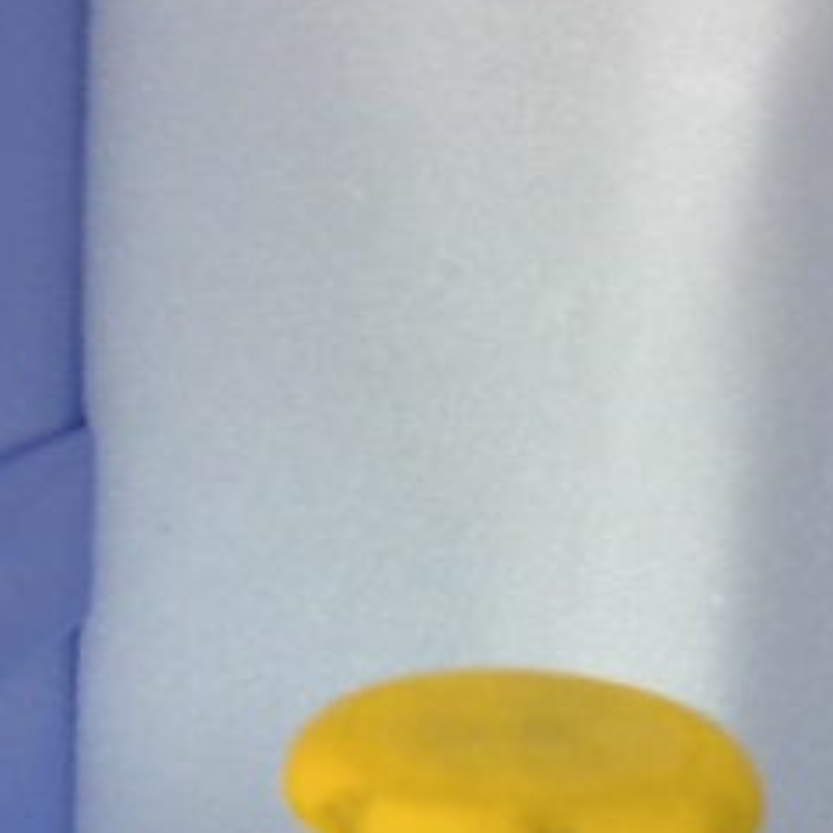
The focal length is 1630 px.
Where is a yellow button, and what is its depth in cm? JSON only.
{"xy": [495, 789], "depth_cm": 13.5}
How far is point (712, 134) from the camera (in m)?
0.263
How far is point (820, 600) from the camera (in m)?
0.276
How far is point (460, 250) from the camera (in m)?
0.267
